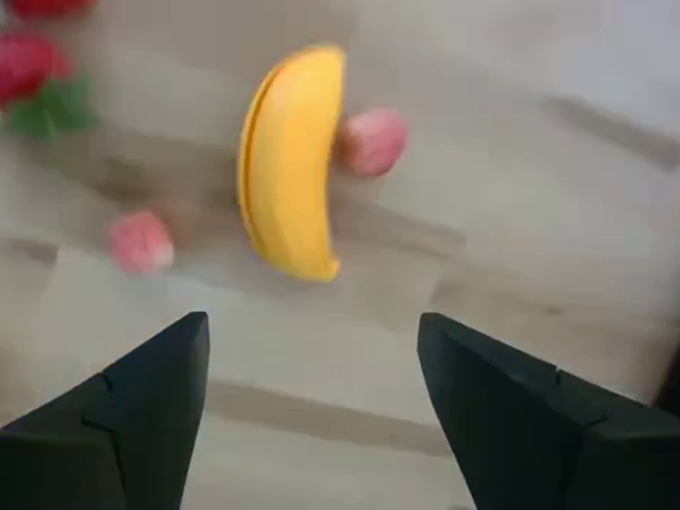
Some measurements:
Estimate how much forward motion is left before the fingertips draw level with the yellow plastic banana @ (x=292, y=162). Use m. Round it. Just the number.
0.08
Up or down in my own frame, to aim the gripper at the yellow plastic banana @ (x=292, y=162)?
up
